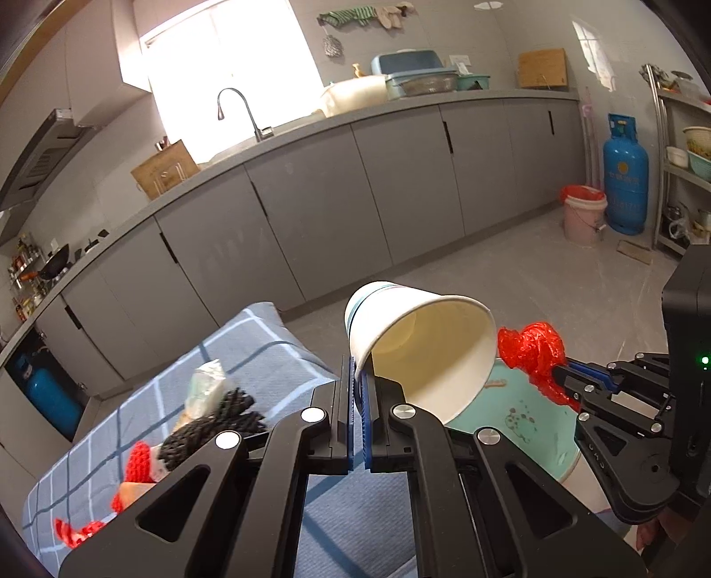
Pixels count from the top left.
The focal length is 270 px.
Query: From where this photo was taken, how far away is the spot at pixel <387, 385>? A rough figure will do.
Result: Around 10 cm.
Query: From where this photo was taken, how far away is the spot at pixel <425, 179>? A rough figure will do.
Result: Around 108 cm.
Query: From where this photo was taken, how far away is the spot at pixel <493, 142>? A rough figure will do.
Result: Around 105 cm.
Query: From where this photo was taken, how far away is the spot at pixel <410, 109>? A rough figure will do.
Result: Around 91 cm.
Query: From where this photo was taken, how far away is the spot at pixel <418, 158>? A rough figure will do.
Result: Around 102 cm.
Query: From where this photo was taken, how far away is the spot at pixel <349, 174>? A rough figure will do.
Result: Around 100 cm.
